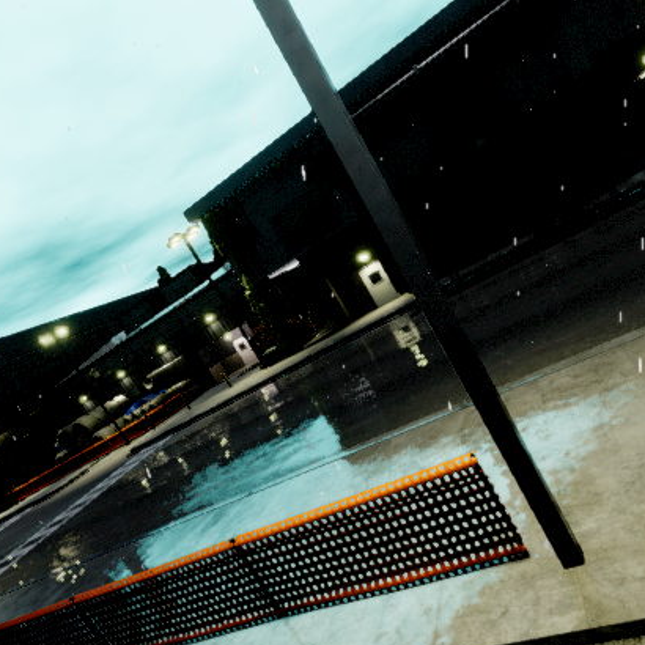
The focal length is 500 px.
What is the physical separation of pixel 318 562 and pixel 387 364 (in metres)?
11.2

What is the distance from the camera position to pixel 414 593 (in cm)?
470

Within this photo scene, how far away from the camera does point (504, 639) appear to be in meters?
3.65

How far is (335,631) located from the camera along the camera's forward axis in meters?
4.79

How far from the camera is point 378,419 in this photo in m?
11.4

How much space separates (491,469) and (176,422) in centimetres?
2956

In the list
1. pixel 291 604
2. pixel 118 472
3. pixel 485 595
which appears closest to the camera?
pixel 485 595

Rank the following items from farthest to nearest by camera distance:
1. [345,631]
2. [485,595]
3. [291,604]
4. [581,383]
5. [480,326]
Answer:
1. [480,326]
2. [581,383]
3. [291,604]
4. [345,631]
5. [485,595]

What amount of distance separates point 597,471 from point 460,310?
42.7ft

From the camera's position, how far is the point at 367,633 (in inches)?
178

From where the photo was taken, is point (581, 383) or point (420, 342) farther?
point (420, 342)

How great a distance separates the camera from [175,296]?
48.5 m

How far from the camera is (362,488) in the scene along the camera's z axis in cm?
766

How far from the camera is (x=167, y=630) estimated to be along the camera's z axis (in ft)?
22.1

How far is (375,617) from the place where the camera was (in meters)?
4.68

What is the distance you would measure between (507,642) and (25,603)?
1309cm

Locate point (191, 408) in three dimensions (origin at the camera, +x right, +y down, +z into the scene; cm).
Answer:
(-939, 634, 3583)

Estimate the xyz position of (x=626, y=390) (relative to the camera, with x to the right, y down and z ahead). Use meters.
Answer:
(3.81, 0.88, 6.15)

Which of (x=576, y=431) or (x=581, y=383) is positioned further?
(x=581, y=383)

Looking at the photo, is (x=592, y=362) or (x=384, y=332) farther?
(x=384, y=332)

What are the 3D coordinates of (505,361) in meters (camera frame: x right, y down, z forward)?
(3.83, 0.86, 10.38)

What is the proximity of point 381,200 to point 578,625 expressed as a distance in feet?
11.2

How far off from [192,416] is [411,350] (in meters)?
19.2
